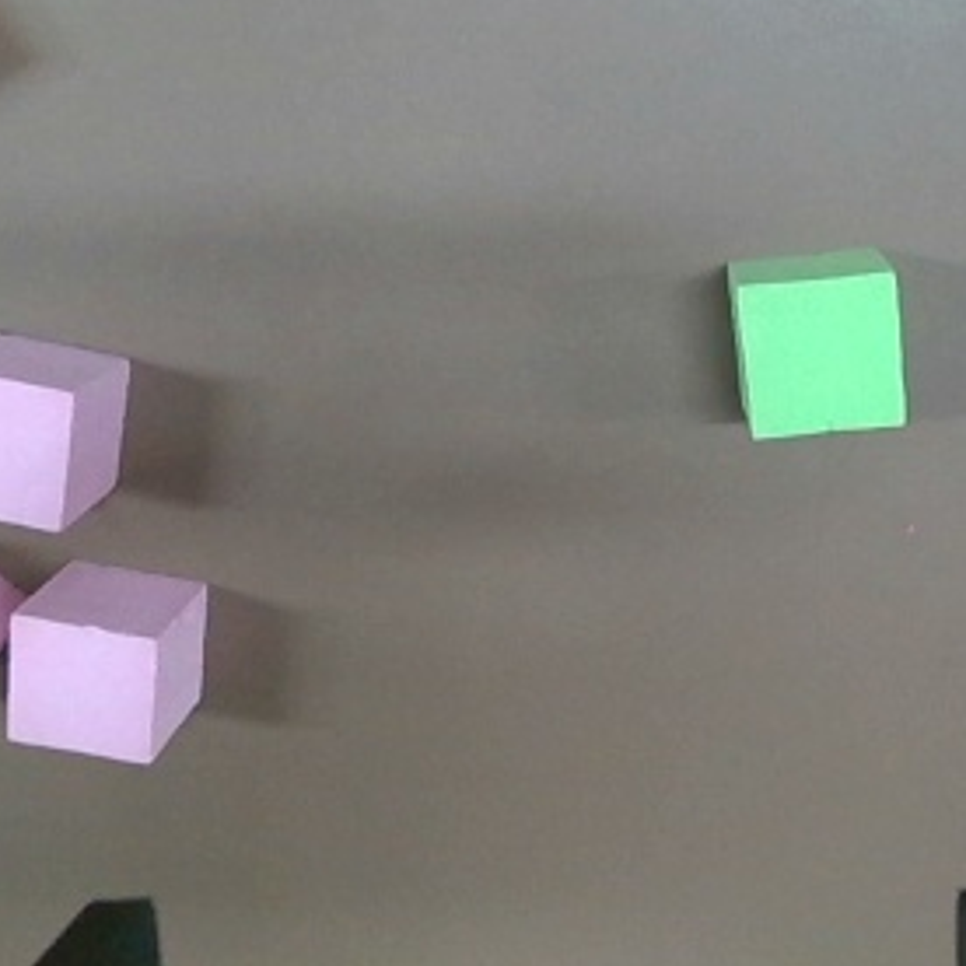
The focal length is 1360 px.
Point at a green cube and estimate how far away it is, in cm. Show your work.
Position in the image: (820, 316)
Edge pixels: (810, 258), (828, 432)
Apparent span = √((828 − 810)² + (432 − 258)²) = 175 px
Actual span ≈ 6.6 cm
Distance from the camera = focal length × actual span / apparent span = 1360 × 6.6 / 175 = 51.3 cm
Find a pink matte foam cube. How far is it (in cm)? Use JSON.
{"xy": [19, 414], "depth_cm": 52.6}
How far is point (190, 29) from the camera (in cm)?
54.1
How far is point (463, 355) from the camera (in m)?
0.574
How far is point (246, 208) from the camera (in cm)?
56.1
